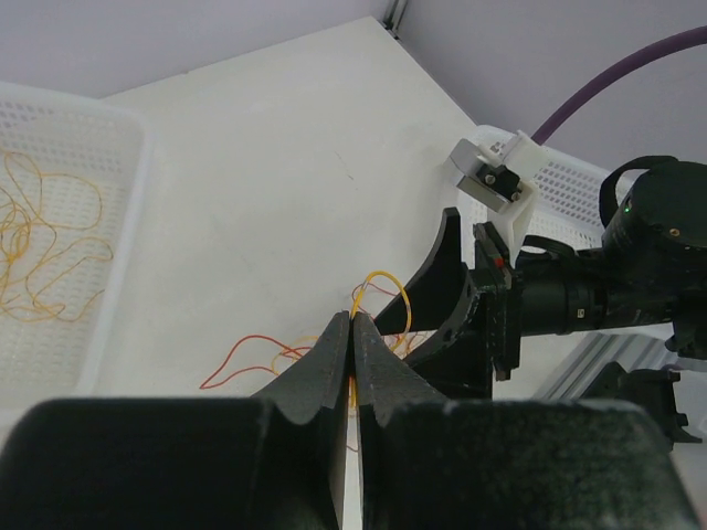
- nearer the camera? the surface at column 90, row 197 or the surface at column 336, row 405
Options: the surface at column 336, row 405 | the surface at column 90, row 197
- the surface at column 336, row 405
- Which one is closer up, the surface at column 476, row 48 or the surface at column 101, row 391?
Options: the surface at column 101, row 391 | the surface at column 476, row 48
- the surface at column 101, row 391
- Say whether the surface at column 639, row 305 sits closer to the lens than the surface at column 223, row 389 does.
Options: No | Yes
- Yes
